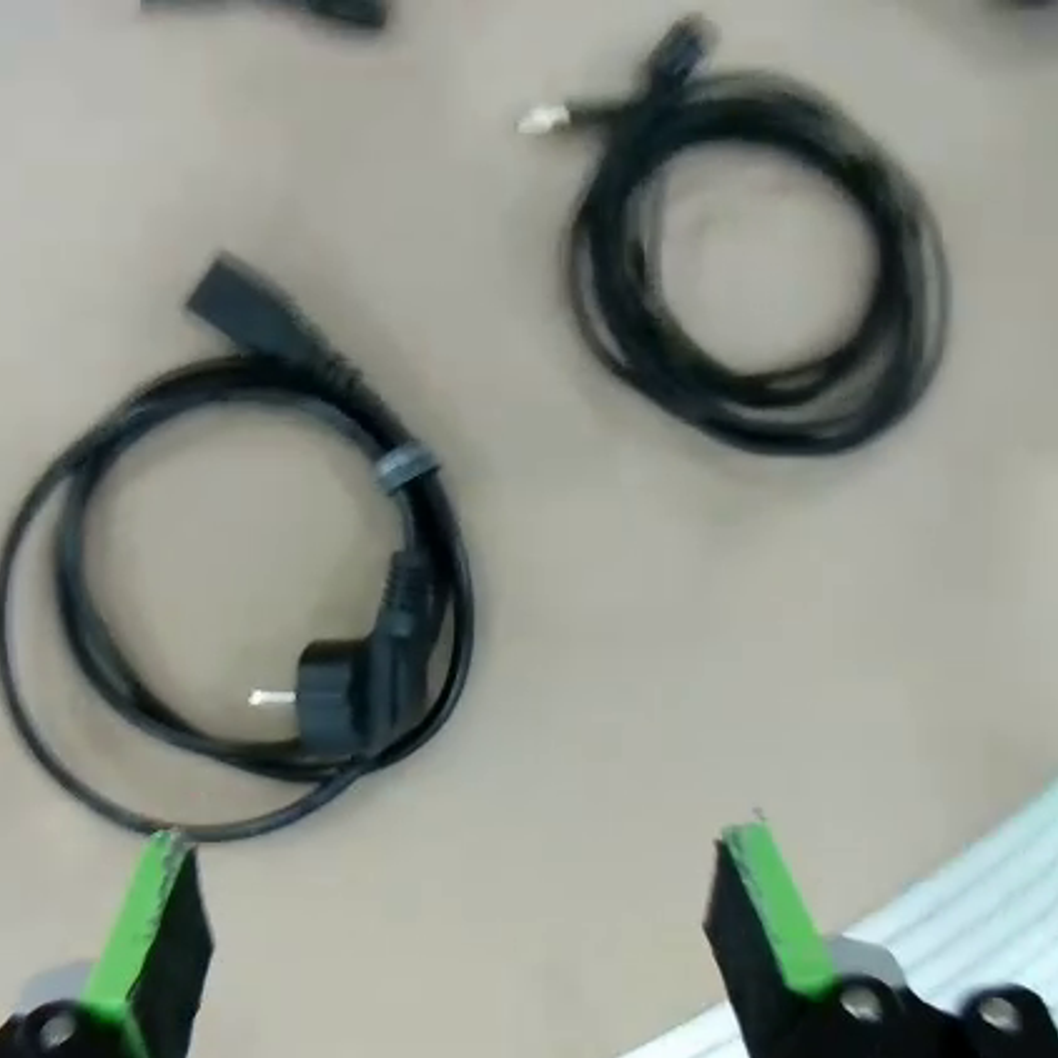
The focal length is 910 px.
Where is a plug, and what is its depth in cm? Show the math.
Pixel: (357, 695)
Edge pixels: (302, 740), (434, 610)
Span in pixels = √((434 - 302)² + (740 - 610)²) = 185 px
Actual span ≈ 5.8 cm
Depth = focal length × actual span / span in pixels = 910 × 5.8 / 185 = 28.5 cm
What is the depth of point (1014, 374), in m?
0.306
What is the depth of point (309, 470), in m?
0.300
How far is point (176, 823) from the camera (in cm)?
30.9
